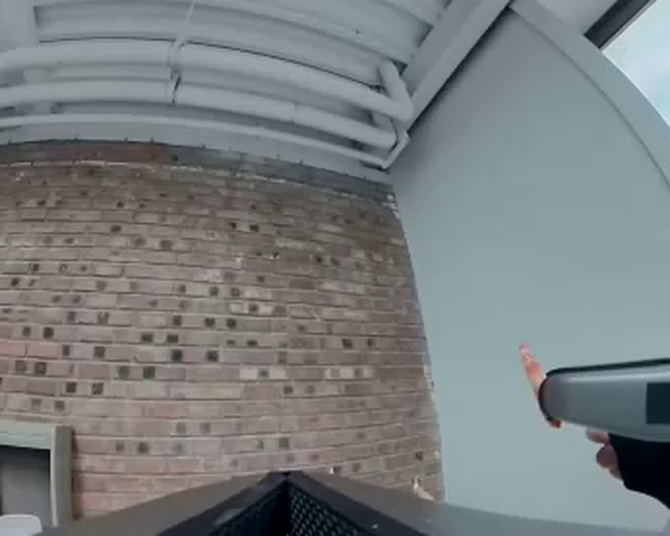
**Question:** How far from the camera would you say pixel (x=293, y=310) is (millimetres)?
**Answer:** 1076 mm

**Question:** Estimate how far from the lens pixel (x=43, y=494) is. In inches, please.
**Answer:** 15.9 in

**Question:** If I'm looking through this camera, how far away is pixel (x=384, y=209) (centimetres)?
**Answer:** 160.2 cm

